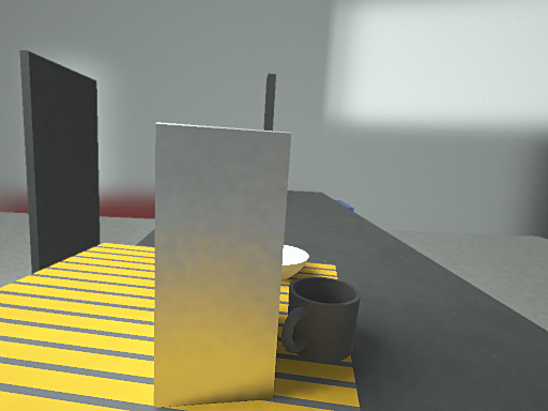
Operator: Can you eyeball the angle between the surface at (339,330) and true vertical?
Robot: About 2°
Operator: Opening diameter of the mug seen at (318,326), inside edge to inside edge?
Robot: About 6.5 cm
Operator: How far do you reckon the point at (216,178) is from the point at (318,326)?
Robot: About 17.9 cm
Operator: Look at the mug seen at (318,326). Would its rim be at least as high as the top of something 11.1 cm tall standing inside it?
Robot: Nope
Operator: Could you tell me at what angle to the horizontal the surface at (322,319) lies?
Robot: About 88°
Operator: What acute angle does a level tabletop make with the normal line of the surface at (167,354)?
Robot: About 0°
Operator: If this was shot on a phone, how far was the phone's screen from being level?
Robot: About 81°
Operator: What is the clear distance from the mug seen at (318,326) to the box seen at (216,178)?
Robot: About 1.2 cm
